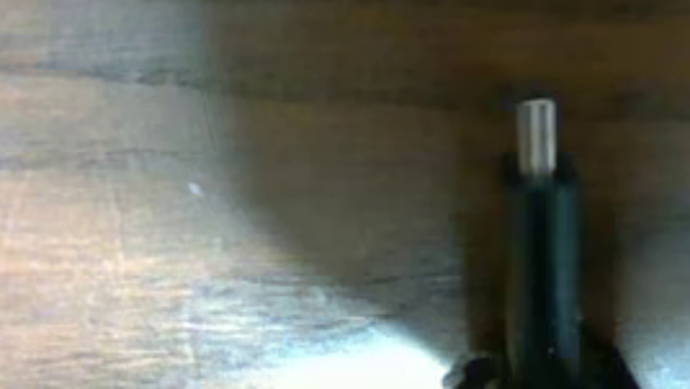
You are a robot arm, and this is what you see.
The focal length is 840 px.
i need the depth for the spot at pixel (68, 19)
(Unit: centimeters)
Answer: ~8.2 centimeters
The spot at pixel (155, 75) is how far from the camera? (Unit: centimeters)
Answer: ~8.3 centimeters
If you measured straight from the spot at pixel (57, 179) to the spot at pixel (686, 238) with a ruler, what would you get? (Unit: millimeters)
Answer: ~64 millimeters
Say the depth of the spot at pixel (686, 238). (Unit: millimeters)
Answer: ~81 millimeters
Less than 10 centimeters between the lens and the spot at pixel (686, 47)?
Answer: Yes
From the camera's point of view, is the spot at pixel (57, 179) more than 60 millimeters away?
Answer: Yes
